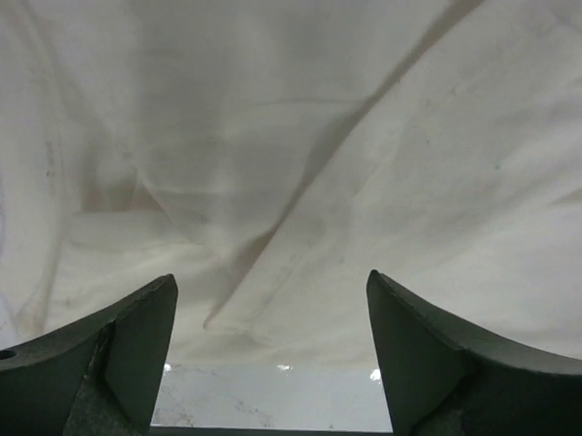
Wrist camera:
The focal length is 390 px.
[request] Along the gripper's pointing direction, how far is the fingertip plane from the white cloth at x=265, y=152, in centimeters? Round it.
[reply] 5 centimeters
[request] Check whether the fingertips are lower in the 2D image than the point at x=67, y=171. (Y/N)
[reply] Y
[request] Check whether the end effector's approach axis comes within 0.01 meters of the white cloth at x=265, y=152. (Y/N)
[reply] N
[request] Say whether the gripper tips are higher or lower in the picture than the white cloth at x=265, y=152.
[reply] lower
